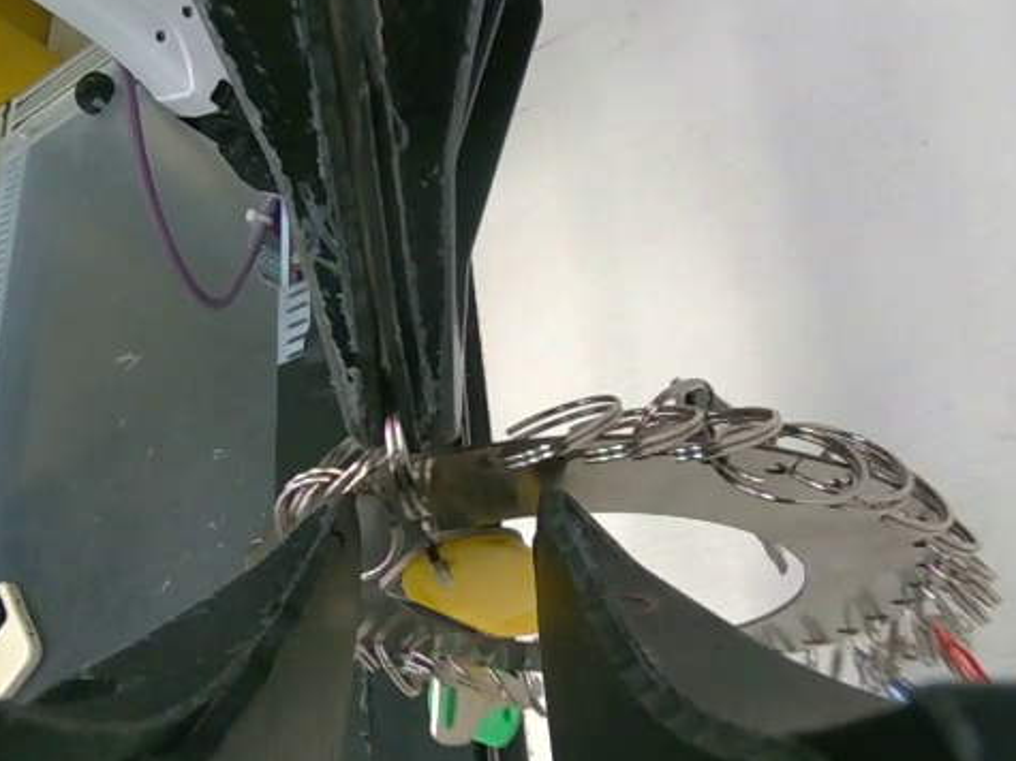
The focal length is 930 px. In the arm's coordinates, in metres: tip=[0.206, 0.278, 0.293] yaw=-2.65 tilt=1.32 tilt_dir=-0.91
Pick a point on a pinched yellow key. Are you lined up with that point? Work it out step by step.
Pinched yellow key: pixel (488, 595)
Spot straight below the gripper: (446, 512)
Error right in the image ≈ -0.003 m
Error up in the image ≈ -0.010 m
Image right, in the arm's axes = (cos(yaw), sin(yaw)) = (cos(-2.65), sin(-2.65)) = (-0.882, -0.472)
Image up, in the arm's axes = (-sin(yaw), cos(yaw)) = (0.472, -0.882)
Move = error right * image right + error up * image up = -0.003 * (-0.882, -0.472) + (-0.010) * (0.472, -0.882) = (-0.002, 0.010) m
Goal = tip + move = (0.206, 0.278) + (-0.002, 0.010) = (0.204, 0.288) m
Distance to move = sqrt((-0.002)^2 + 0.010^2) = 0.010 m
Lined up (within 0.02 m)? 0.010 < 0.02, so yes
